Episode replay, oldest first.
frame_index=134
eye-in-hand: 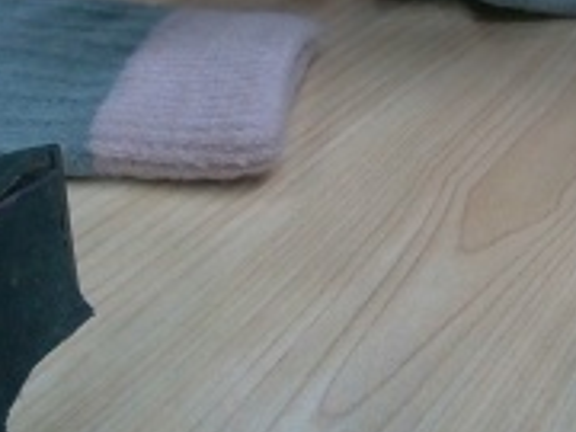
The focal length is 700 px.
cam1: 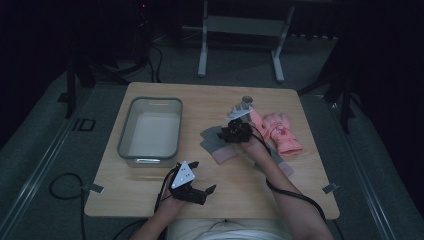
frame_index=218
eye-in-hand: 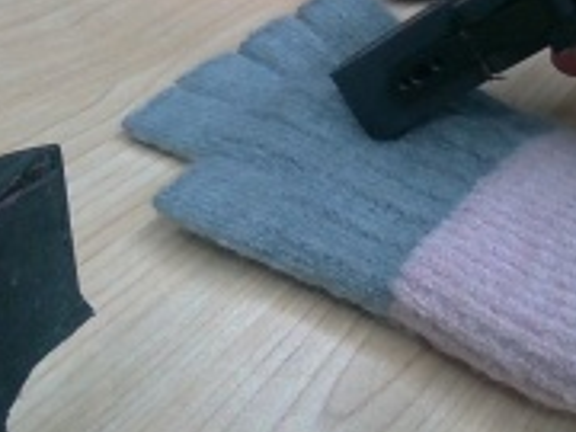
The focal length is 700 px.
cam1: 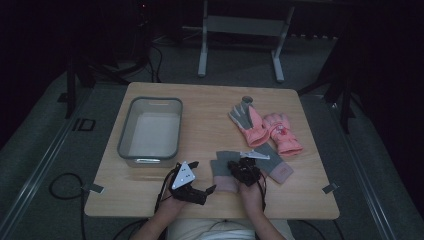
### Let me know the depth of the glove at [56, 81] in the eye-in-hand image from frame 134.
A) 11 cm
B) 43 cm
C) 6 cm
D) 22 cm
D

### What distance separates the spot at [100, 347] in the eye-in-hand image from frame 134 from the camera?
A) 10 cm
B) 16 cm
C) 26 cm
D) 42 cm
B

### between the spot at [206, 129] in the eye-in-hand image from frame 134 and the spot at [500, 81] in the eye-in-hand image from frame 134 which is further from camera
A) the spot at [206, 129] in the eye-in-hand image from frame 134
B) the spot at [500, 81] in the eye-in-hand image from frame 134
B

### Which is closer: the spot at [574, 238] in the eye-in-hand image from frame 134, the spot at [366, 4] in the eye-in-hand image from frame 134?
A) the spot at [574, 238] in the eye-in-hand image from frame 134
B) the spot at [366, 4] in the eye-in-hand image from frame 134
A

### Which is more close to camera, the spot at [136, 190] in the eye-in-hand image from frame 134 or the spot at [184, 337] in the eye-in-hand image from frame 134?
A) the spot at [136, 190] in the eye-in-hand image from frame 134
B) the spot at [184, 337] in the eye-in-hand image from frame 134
B

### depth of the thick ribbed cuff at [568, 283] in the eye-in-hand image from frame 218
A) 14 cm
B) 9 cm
A

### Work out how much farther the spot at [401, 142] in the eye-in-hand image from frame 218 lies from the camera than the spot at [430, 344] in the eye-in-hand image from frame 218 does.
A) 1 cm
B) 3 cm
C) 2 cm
B

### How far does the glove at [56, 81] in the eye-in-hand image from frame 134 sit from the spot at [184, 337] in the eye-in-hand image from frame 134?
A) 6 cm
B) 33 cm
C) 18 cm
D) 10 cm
D

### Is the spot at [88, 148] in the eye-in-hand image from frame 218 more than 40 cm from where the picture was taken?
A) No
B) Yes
A

